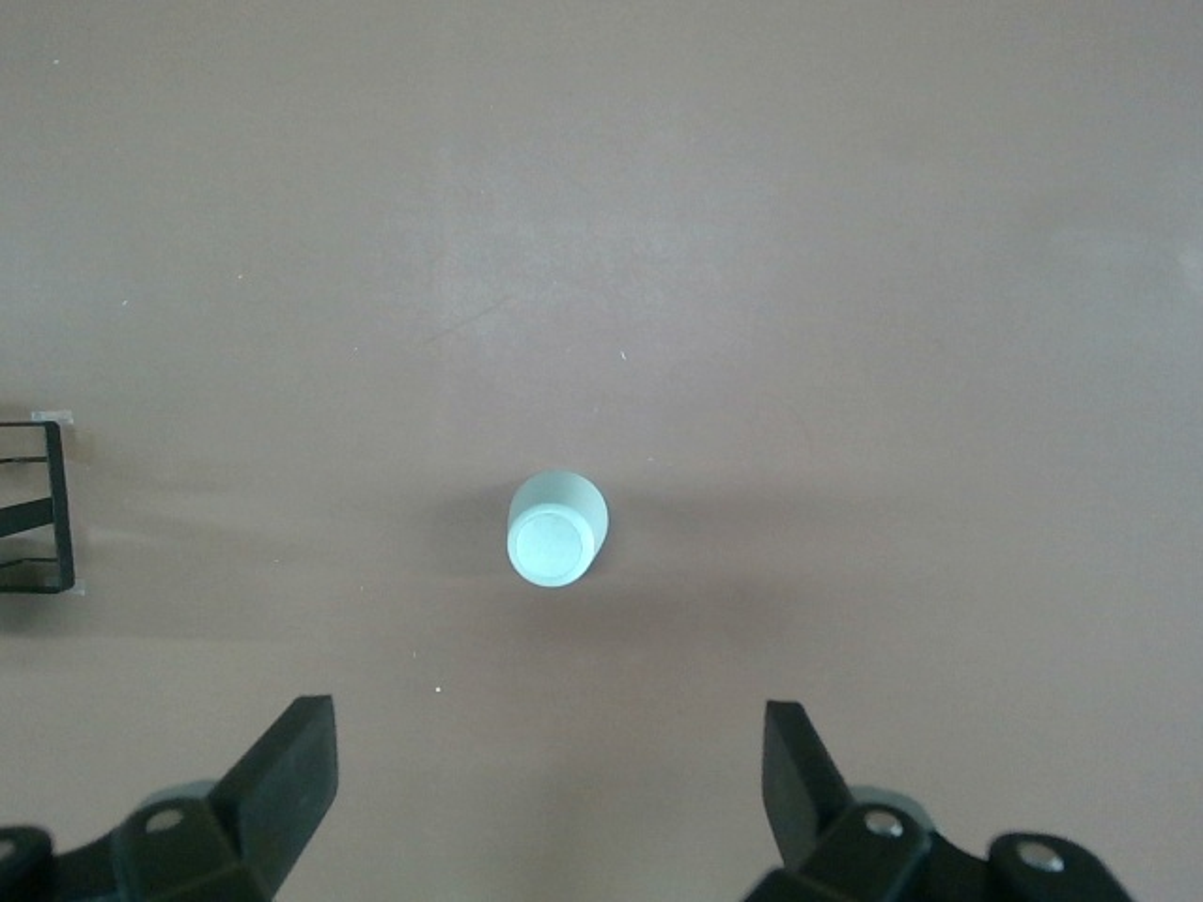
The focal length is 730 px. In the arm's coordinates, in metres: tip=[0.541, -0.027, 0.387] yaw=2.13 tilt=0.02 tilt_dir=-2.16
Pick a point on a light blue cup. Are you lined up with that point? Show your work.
Light blue cup: pixel (557, 508)
Going straight down, the gripper lands at: (591, 484)
Gap right in the image ≈ -0.021 m
Gap up in the image ≈ -0.006 m
Image right, in the arm's axes = (cos(yaw), sin(yaw)) = (cos(2.13), sin(2.13)) = (-0.531, 0.848)
Image up, in the arm's axes = (-sin(yaw), cos(yaw)) = (-0.848, -0.531)
Move = gap right * image right + gap up * image up = -0.021 * (-0.531, 0.848) + (-0.006) * (-0.848, -0.531) = (0.016, -0.015) m
Target = tip + move = (0.541, -0.027) + (0.016, -0.015) = (0.557, -0.042) m
Distance to move = sqrt(0.016^2 + (-0.015)^2) = 0.022 m
Lined up (within 0.02 m)? 0.022 >= 0.02, so no
